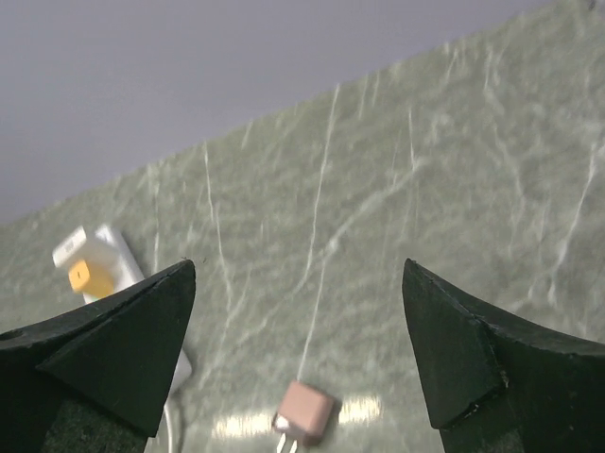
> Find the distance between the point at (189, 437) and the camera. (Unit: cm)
Around 38.2 cm.
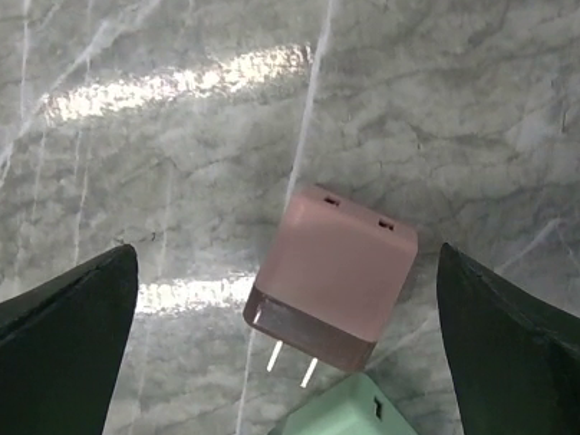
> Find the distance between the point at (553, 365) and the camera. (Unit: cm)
Around 7.8 cm.
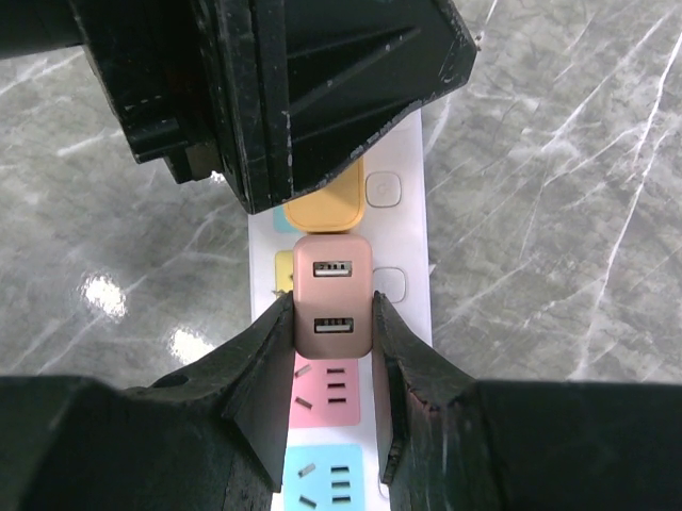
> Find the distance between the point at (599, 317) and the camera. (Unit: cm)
Around 21.1 cm.
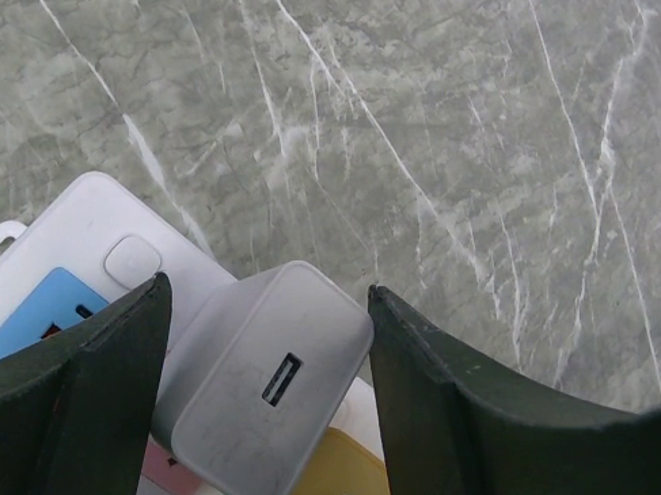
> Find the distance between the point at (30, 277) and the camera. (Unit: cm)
Around 15.4 cm.
